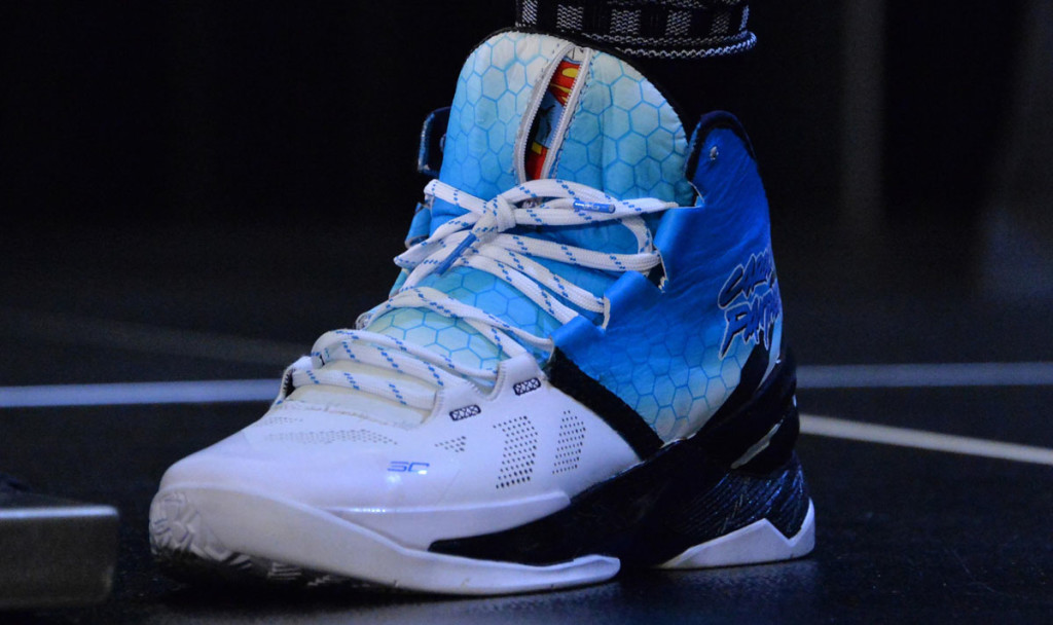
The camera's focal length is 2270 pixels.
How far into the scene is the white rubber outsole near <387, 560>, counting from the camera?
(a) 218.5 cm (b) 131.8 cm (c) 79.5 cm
(c) 79.5 cm
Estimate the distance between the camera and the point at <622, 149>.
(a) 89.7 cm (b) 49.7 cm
(a) 89.7 cm
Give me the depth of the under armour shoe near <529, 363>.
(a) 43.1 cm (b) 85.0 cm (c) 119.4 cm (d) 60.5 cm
(b) 85.0 cm
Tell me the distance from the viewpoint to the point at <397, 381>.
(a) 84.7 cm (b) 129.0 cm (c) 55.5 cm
(a) 84.7 cm
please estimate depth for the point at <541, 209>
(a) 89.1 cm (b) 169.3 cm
(a) 89.1 cm
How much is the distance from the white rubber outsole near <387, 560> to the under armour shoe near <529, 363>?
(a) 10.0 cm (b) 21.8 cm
(a) 10.0 cm
